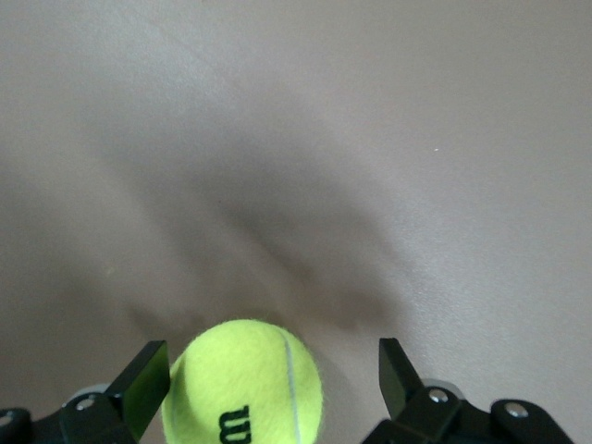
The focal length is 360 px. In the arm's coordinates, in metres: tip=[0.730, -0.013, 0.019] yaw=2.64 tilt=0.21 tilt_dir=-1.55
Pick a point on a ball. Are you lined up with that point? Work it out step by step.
Ball: pixel (241, 385)
Going straight down, the gripper lands at: (274, 353)
Offset right in the image ≈ -0.006 m
Offset up in the image ≈ 0.000 m
Image right, in the arm's axes = (cos(yaw), sin(yaw)) = (cos(2.64), sin(2.64)) = (-0.877, 0.481)
Image up, in the arm's axes = (-sin(yaw), cos(yaw)) = (-0.481, -0.877)
Move = offset right × image right + offset up × image up = -0.006 × (-0.877, 0.481) + 0.000 × (-0.481, -0.877) = (0.005, -0.003) m
Target = tip + move = (0.730, -0.013) + (0.005, -0.003) = (0.735, -0.016) m
Distance to move = √(0.005² + (-0.003)²) = 0.006 m
Lined up (within 0.02 m)? 0.006 < 0.02, so yes
